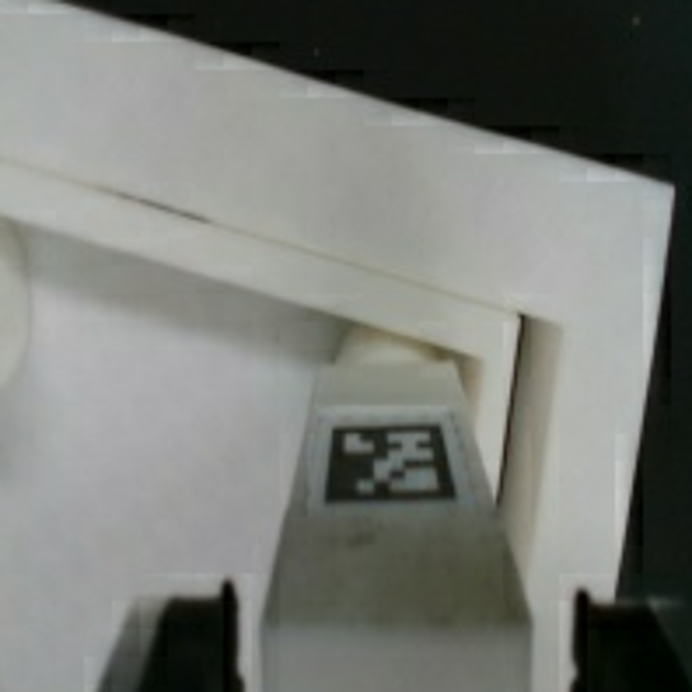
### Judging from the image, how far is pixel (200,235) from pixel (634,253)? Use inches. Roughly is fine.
4

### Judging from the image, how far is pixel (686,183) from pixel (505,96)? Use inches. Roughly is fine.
2

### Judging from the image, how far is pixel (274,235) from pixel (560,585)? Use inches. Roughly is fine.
3

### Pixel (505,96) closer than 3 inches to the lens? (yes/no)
no

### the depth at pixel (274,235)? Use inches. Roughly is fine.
5

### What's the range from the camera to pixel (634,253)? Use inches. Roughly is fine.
4

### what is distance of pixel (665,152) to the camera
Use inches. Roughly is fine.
5

